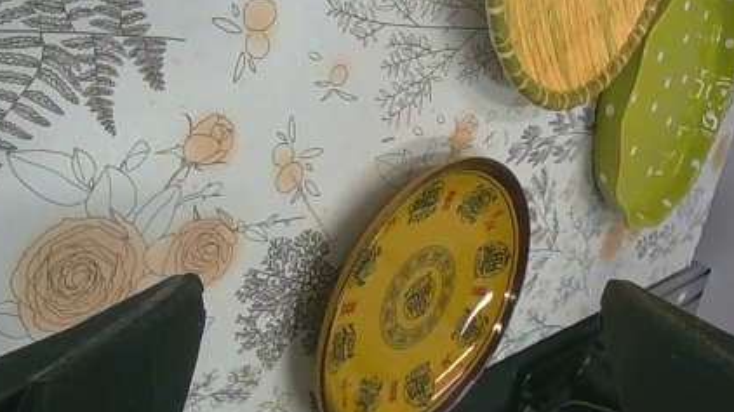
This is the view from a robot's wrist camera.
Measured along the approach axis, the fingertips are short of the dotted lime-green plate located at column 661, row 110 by 281 millimeters.
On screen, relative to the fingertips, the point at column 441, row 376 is lower.
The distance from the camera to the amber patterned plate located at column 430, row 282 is 341 millimeters.
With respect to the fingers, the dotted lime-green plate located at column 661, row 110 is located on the right.
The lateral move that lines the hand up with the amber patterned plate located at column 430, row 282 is 12 millimeters to the right.
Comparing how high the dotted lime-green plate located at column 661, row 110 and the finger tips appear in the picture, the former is higher.
